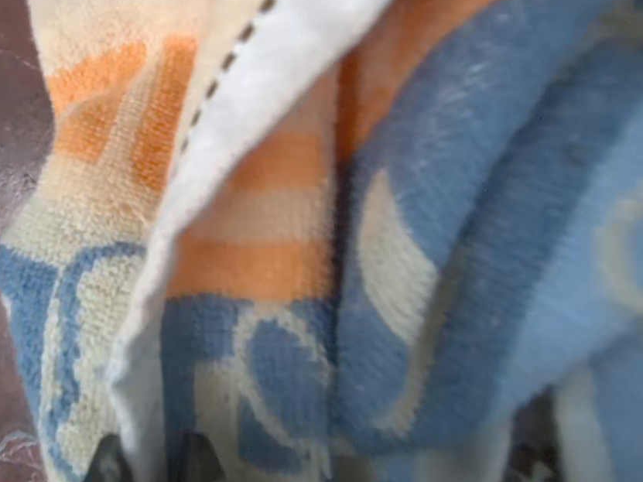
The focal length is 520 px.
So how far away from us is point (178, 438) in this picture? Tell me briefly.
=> 97 mm, roughly.
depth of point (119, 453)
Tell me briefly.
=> It's 86 mm away.
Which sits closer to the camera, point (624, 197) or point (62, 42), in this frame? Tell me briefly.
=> Closer: point (624, 197)
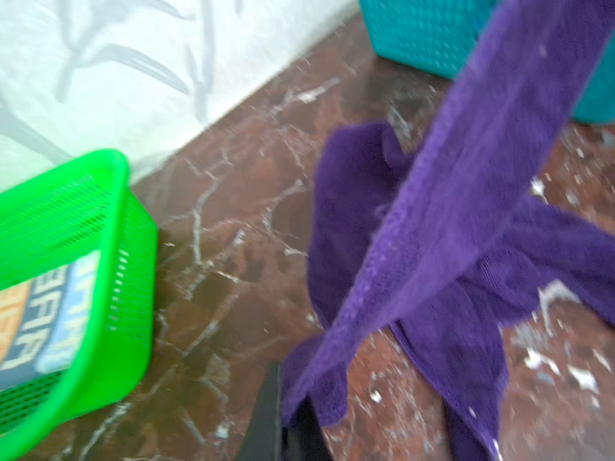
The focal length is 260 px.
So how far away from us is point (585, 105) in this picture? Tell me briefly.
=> 251 mm, roughly.
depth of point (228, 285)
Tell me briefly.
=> It's 267 mm away.
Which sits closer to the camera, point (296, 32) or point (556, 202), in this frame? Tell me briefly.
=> Closer: point (556, 202)
